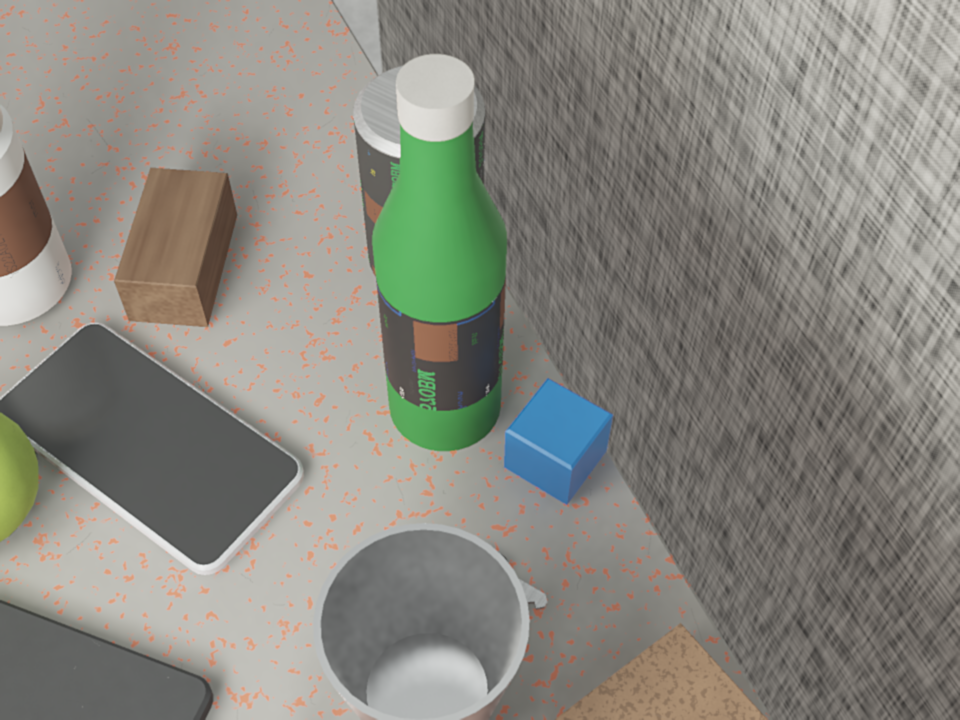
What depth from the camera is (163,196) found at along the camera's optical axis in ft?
2.327

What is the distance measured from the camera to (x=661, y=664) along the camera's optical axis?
1.873 ft

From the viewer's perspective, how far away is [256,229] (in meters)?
0.745

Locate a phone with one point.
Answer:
(152, 447)

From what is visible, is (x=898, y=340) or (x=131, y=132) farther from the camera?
(x=898, y=340)

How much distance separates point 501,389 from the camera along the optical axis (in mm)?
661

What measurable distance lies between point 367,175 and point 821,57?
1.107ft

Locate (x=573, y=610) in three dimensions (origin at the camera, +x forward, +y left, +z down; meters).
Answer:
(0.612, -0.045, 0.121)

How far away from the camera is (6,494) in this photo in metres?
0.592

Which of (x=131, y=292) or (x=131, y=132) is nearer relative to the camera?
(x=131, y=292)

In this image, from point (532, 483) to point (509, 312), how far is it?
111mm

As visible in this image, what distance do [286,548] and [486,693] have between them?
0.124m

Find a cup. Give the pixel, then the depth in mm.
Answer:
[421, 625], 596 mm

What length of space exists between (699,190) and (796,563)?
34.5 cm

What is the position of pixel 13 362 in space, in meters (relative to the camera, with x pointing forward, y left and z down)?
(0.691, 0.254, 0.001)

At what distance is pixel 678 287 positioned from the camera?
1.144 metres

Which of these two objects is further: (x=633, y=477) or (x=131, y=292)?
(x=633, y=477)

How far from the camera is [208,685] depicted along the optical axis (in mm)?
580

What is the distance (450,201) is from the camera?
0.522 metres
